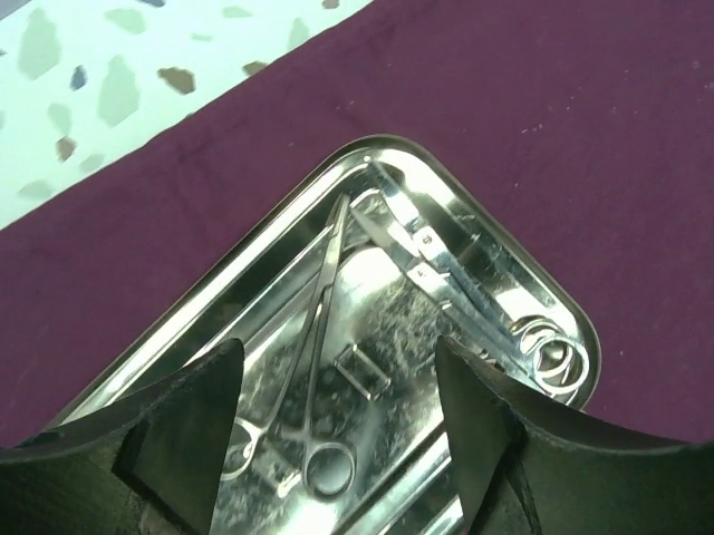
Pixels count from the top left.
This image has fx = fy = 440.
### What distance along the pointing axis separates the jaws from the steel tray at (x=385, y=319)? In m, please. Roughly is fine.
Roughly 0.04 m ahead of the tips.

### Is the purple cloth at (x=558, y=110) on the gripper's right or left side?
Right.

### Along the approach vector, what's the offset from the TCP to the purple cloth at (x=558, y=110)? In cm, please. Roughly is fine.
12 cm more.

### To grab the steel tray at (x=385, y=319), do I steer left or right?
Confirmed: right.

